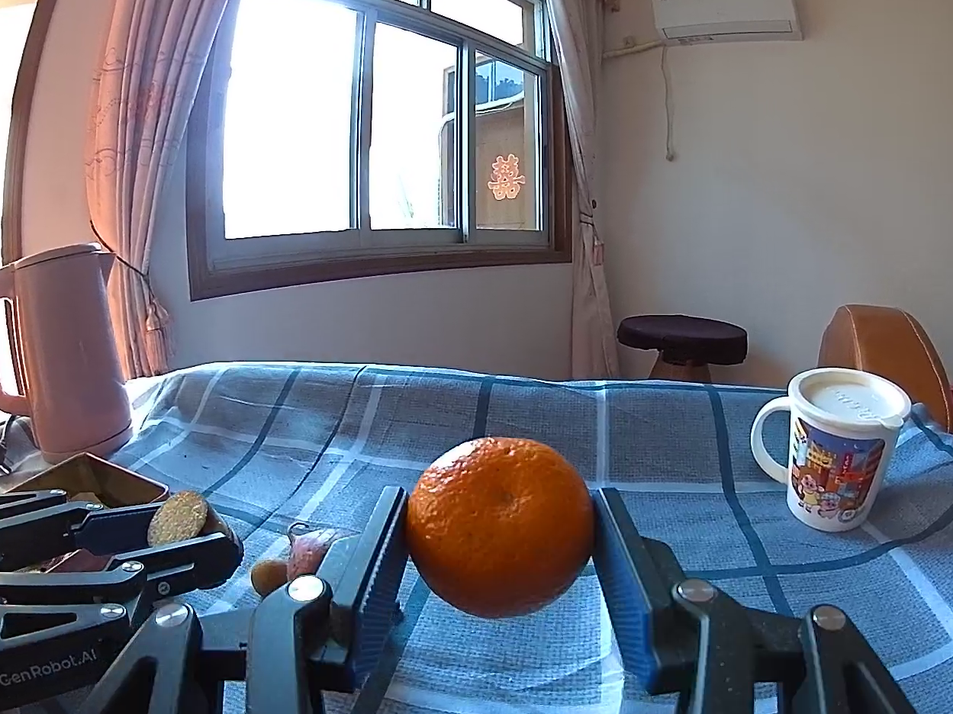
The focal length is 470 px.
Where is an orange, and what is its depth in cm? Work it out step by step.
Position in the image: (497, 514)
Edge pixels: (405, 527), (593, 527)
Size in pixels = 593 − 405 = 188 px
Physical size ≈ 4.3 cm
Depth = focal length × physical size ÷ size in pixels = 470 × 4.3 ÷ 188 = 10.8 cm
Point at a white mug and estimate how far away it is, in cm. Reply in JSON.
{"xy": [849, 415], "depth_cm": 24.7}
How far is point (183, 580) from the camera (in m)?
0.123
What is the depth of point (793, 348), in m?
1.989
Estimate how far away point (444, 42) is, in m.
1.603
